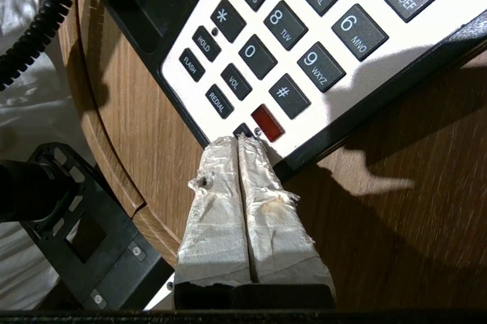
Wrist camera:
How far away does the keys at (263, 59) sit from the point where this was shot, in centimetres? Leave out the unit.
12.8
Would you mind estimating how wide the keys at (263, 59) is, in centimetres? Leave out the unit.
1.1
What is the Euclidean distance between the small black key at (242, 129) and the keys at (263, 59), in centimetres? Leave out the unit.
3.3
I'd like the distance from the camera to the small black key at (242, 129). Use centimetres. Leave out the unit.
14.0
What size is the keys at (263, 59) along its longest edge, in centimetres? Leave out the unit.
1.7
